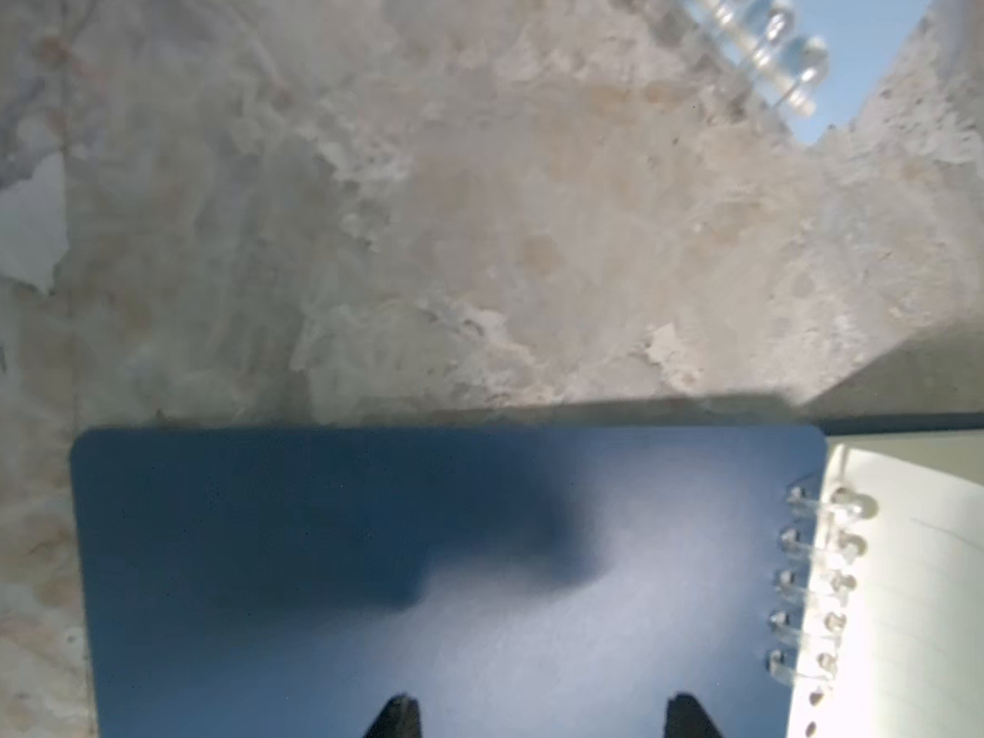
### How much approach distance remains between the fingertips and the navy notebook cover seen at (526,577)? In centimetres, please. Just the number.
3.2

